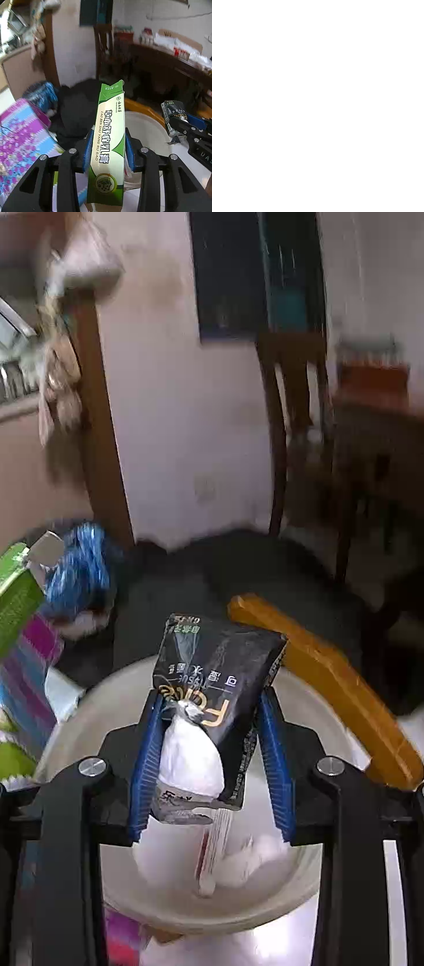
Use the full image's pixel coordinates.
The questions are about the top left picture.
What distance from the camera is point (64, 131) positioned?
0.806m

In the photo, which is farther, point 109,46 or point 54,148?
point 109,46

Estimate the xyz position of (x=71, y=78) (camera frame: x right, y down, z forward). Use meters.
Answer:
(-0.446, -0.356, 1.218)

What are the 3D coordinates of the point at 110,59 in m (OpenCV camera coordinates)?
(0.062, -0.708, 1.394)

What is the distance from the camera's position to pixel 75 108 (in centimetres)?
86.8

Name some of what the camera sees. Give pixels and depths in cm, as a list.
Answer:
- dark side table [181, 65]: 40.3 cm

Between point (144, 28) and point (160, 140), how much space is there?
170.1 cm

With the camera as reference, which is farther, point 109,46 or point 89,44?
point 109,46

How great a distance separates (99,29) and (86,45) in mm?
325

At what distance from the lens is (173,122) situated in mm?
128

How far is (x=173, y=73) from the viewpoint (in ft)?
1.839

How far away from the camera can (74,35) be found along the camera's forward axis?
90.3cm

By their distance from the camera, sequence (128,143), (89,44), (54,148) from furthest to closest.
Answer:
1. (89,44)
2. (54,148)
3. (128,143)

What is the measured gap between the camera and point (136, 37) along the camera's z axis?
139.1 cm

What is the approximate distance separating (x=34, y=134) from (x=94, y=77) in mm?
1422

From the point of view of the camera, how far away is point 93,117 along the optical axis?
0.832 m

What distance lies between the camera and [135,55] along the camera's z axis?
55.4 centimetres

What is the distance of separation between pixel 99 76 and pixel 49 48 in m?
0.980
